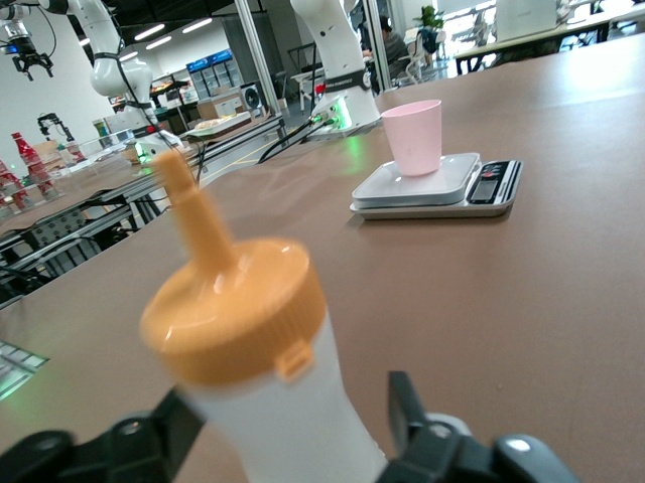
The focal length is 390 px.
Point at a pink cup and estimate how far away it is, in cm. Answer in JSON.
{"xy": [413, 125], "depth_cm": 46.9}
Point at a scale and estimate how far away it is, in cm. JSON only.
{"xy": [467, 188], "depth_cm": 46.6}
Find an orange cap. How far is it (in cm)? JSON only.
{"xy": [238, 316], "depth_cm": 9.2}
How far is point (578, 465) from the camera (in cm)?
19.4
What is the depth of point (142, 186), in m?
1.448
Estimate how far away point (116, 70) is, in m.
1.480
